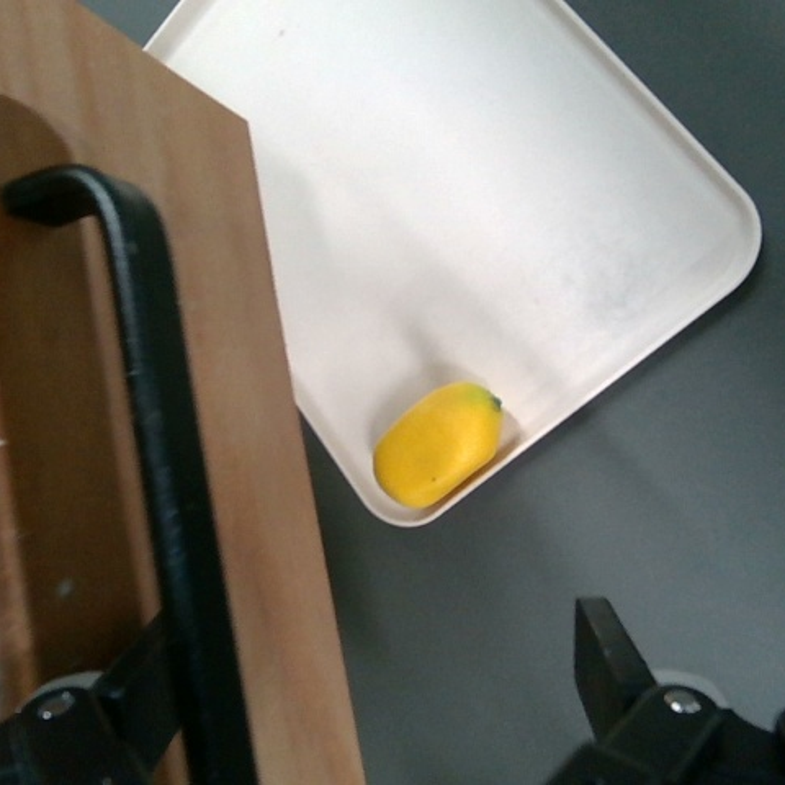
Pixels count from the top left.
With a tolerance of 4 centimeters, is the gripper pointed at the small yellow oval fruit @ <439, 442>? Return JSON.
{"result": true}
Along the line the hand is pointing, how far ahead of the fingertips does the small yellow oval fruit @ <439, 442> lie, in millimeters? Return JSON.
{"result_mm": 176}
